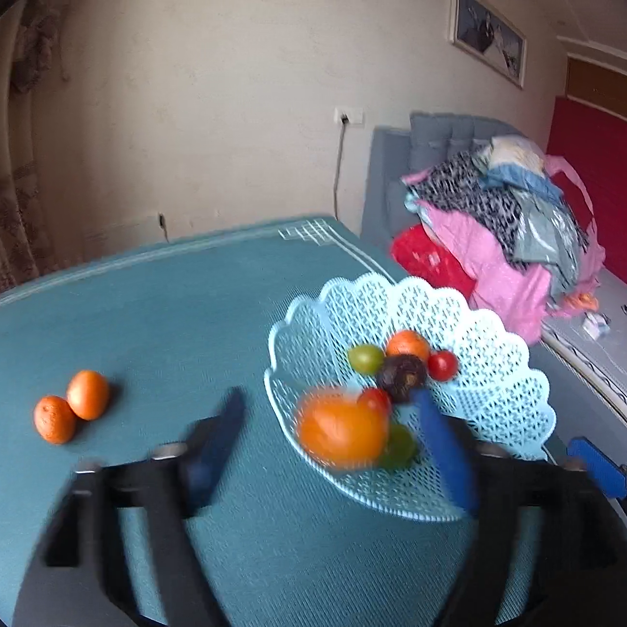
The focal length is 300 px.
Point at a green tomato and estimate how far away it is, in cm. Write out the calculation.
Location: (365, 358)
Edge pixels: (360, 373), (369, 344)
Apparent span = √((369 − 360)² + (373 − 344)²) = 30 px
Physical span ≈ 2.5 cm
Distance from the camera = focal length × physical span / apparent span = 300 × 2.5 / 30 = 25.0 cm
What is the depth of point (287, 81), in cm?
105.0
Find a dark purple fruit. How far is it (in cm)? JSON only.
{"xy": [400, 373], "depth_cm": 21.7}
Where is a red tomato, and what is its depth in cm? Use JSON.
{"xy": [443, 364], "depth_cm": 24.1}
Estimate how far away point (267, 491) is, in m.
0.169
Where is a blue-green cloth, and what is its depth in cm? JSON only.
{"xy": [175, 320], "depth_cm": 27.9}
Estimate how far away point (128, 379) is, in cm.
21.6
